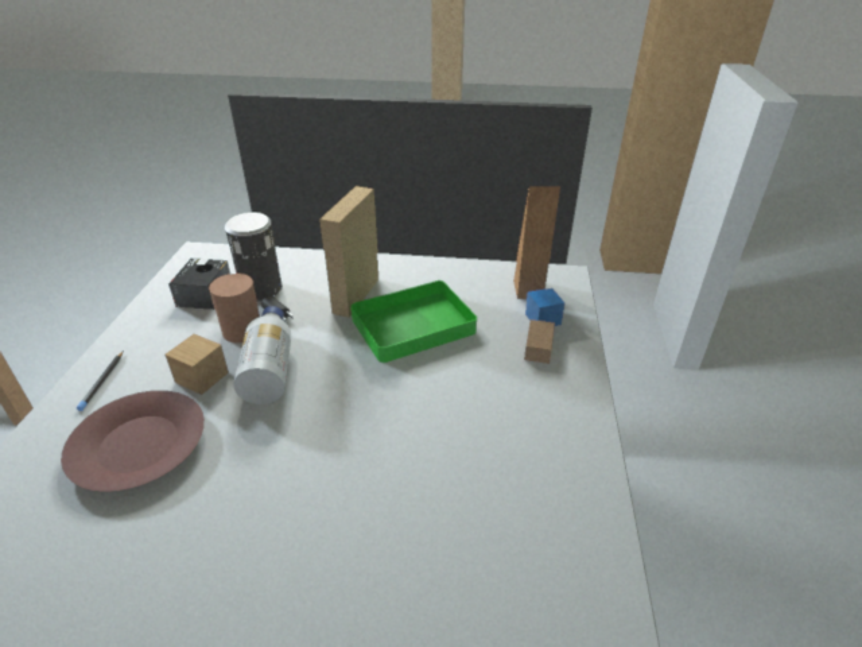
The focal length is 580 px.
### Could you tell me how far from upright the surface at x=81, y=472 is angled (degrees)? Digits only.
72

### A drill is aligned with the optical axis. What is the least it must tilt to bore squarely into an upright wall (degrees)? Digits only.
37

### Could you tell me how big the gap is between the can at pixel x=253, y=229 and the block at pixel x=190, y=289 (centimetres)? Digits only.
2.2

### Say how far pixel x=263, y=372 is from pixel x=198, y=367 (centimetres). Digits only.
9.1

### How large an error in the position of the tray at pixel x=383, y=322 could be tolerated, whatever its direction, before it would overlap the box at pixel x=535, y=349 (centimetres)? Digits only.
7.4

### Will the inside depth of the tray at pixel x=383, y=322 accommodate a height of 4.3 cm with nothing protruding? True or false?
False.

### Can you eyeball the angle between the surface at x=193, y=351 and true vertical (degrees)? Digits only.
90

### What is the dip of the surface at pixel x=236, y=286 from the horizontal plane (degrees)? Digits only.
1

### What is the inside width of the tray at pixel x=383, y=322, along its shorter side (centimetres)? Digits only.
11.3

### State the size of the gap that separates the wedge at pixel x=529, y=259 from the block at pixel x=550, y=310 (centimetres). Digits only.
2.9

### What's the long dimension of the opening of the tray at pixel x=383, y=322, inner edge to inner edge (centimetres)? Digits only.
15.0

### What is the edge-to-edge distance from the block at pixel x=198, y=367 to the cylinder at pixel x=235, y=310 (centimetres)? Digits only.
4.9

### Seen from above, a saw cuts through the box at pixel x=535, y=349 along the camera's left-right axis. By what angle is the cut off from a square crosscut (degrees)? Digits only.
13

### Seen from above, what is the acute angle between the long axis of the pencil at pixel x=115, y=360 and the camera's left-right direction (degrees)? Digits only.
86

